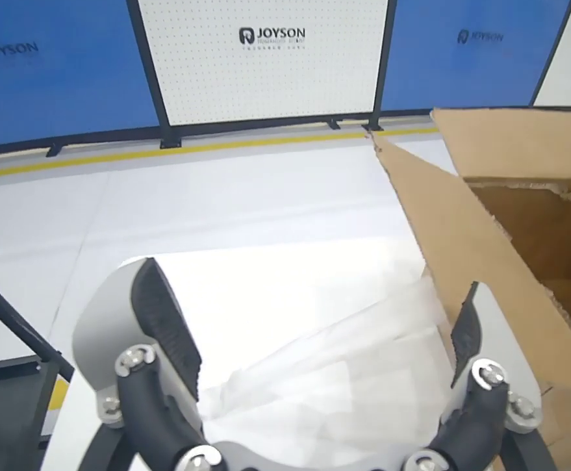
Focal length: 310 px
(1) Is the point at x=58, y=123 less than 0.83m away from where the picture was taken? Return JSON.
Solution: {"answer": false}
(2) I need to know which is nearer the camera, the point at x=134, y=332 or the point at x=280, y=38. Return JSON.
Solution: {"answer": "point at x=134, y=332"}
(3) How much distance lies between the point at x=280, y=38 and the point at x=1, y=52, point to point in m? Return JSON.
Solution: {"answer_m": 1.48}
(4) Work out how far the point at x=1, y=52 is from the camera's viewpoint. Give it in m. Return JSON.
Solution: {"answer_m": 1.68}
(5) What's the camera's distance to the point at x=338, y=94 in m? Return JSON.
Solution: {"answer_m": 2.27}
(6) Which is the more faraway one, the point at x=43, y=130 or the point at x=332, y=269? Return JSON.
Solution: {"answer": "point at x=43, y=130"}
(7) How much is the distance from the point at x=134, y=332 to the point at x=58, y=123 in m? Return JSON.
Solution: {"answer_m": 2.38}
